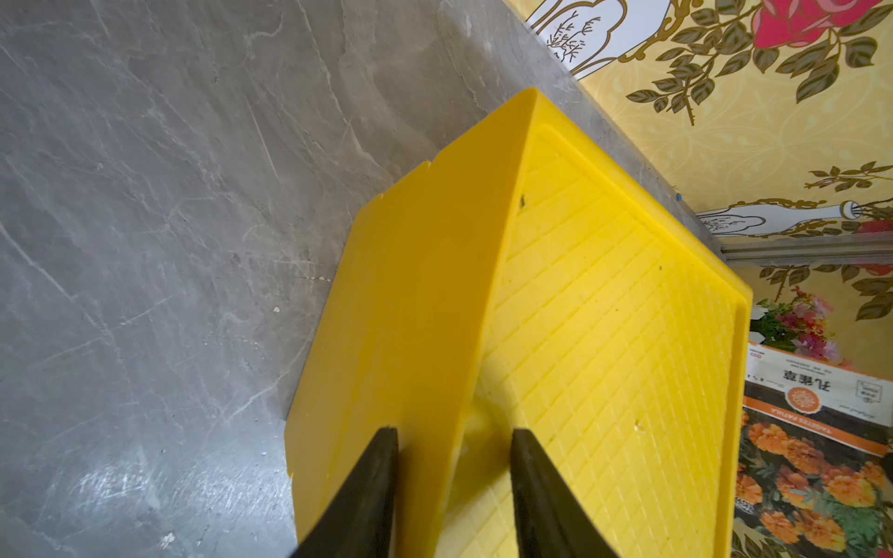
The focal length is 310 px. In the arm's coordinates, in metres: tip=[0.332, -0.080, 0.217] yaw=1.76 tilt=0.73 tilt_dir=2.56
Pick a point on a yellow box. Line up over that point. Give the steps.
Yellow box: pixel (528, 301)
Where the gripper would land: (449, 447)
Error right in the image: about 0.025 m
Error up in the image: about 0.041 m
Image right, in the arm's axes = (cos(yaw), sin(yaw)) = (cos(1.76), sin(1.76)) = (-0.188, 0.982)
Image up, in the arm's axes = (-sin(yaw), cos(yaw)) = (-0.982, -0.188)
Move = error right * image right + error up * image up = 0.025 * (-0.188, 0.982) + 0.041 * (-0.982, -0.188) = (-0.045, 0.017) m
Target = tip + move = (0.332, -0.080) + (-0.045, 0.017) = (0.287, -0.063) m
Length of the move = sqrt((-0.045)^2 + 0.017^2) = 0.048 m
Lined up before moving (within 0.02 m)? 0.048 >= 0.02, so no
